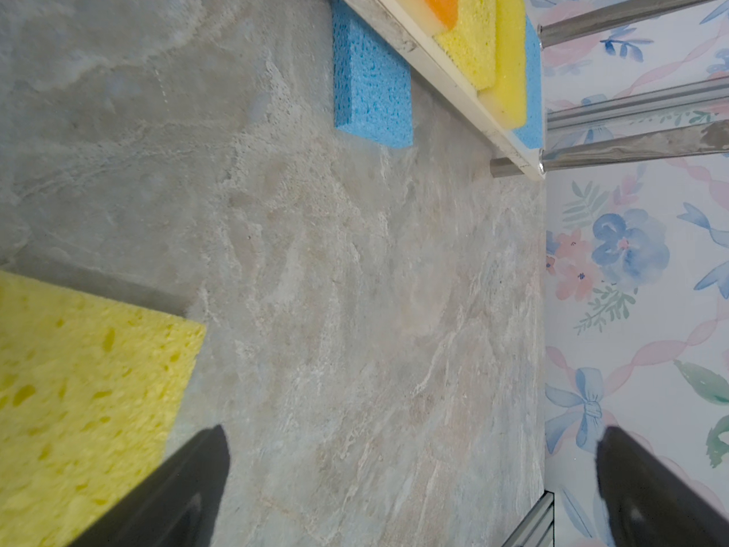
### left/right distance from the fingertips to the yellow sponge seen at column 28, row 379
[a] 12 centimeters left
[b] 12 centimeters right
[a] 12 centimeters left

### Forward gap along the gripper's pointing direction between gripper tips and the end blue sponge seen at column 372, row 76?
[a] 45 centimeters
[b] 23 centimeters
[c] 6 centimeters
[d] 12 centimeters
[b] 23 centimeters

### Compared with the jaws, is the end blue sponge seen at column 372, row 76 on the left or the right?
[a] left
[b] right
[a] left

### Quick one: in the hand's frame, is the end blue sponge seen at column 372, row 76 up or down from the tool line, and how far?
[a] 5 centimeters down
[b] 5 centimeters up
[b] 5 centimeters up

